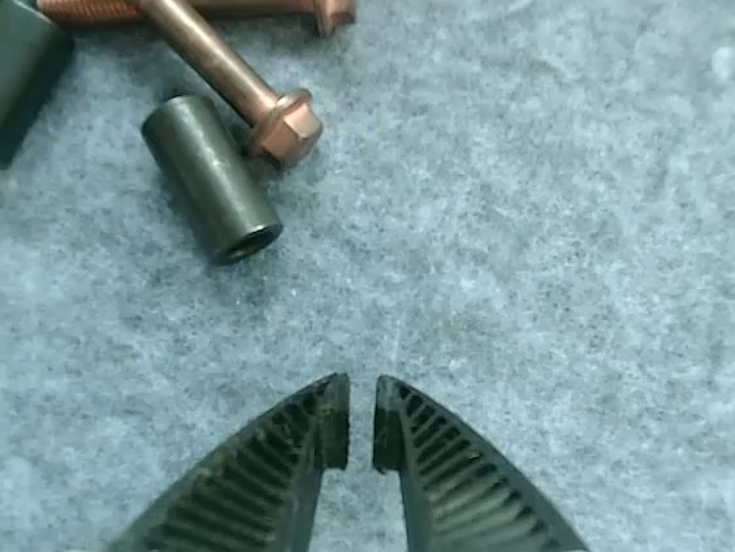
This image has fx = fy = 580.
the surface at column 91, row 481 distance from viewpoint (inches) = 5
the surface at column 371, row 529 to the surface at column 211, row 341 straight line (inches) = 2
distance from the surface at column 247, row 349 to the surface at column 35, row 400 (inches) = 2
